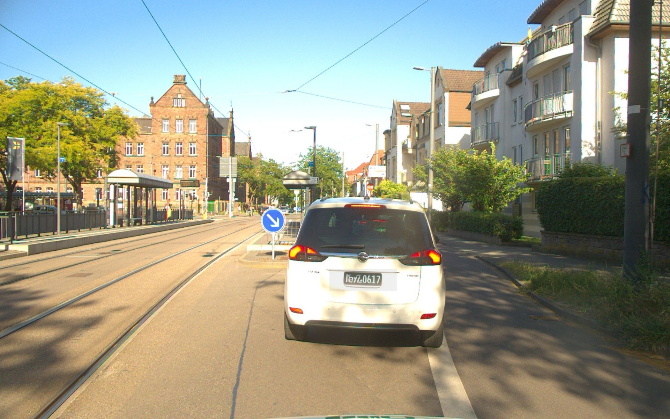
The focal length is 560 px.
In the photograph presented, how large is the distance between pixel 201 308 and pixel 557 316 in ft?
18.0

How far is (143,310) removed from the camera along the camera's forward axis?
27.7 feet

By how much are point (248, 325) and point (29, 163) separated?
162ft

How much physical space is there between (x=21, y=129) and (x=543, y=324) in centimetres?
5612

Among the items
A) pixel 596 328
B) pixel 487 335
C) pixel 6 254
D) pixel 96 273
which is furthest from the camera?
pixel 6 254

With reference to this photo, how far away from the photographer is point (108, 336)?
6.70 meters

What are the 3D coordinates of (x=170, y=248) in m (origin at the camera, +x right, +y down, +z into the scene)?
(-6.19, 1.47, 20.51)

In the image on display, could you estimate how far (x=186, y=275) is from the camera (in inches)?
495

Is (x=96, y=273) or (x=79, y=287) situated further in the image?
(x=96, y=273)

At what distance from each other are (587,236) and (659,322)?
10.5 m

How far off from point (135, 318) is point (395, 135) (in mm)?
62531

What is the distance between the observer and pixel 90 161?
173 feet

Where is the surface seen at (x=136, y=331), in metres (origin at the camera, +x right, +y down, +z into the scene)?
(-2.58, 1.50, 7.11)

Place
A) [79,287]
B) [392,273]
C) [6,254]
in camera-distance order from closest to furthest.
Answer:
[392,273] < [79,287] < [6,254]

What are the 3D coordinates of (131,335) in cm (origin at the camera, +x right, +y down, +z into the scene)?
(-255, 150, 685)

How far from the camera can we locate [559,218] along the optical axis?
17999 mm

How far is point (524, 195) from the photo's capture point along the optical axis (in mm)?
31360

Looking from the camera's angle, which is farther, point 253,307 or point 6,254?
point 6,254

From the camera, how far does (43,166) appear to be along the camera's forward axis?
5135 cm

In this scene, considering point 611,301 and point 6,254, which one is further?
point 6,254

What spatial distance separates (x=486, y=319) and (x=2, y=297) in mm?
8018

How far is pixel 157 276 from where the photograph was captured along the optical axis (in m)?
12.5

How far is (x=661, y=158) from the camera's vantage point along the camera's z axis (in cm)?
1888
